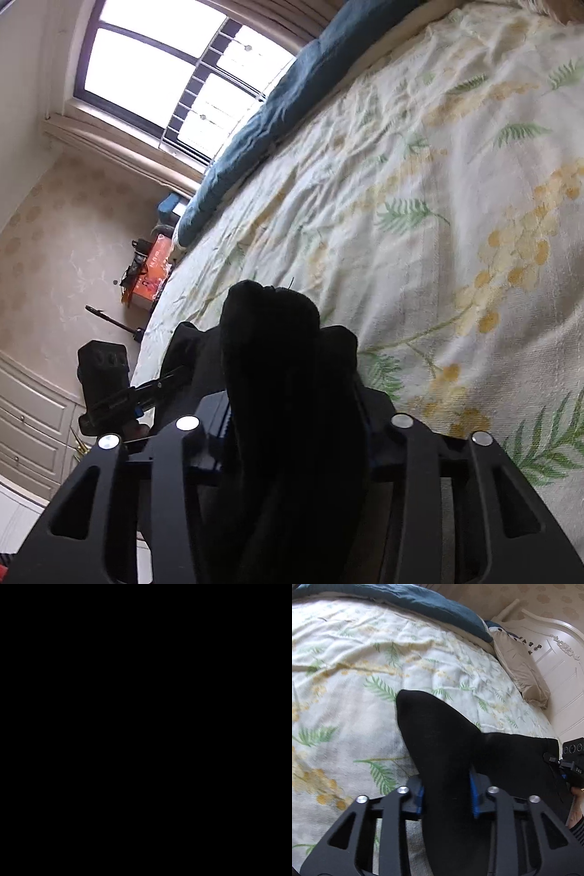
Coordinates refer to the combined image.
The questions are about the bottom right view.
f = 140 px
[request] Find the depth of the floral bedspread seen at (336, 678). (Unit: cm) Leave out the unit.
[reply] 12.2
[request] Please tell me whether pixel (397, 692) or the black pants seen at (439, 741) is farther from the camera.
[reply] pixel (397, 692)
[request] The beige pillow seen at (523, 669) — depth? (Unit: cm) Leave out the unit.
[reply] 52.9
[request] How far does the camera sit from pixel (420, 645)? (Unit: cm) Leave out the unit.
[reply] 26.5
